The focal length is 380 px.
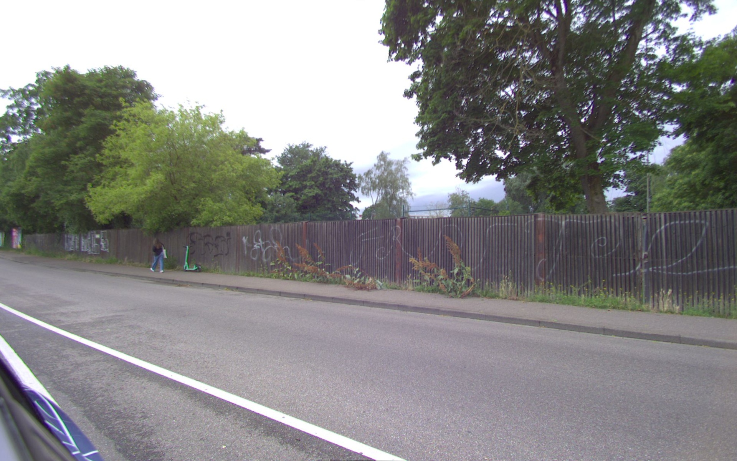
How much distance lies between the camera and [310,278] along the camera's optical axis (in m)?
13.6

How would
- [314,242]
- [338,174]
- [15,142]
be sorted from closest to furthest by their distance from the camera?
[314,242]
[15,142]
[338,174]

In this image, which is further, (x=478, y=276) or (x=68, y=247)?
(x=68, y=247)

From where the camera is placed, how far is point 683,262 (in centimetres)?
766

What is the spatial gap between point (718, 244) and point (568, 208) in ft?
49.8

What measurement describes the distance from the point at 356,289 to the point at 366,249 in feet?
5.65

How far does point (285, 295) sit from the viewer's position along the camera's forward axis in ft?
35.6

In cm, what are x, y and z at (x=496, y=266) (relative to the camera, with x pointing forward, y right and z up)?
(988, 345, -93)

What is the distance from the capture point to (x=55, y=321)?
7130 mm

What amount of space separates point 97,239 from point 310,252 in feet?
63.2

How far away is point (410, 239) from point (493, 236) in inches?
95.6

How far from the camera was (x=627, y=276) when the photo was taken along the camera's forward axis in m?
8.23

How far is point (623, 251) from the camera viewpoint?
8212 millimetres

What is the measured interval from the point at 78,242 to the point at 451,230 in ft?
95.0

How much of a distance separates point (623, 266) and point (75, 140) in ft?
87.8

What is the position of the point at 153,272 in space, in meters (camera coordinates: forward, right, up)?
(17.44, -9.53, -1.91)

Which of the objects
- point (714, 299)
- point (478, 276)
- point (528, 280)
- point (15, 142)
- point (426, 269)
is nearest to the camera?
point (714, 299)

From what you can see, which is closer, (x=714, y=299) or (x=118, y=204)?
(x=714, y=299)

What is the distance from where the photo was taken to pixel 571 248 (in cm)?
883

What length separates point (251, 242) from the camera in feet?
51.9

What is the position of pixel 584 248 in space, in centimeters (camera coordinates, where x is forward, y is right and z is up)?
(868, 501, -43)

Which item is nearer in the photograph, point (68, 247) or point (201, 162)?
point (201, 162)

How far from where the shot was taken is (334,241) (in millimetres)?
13066
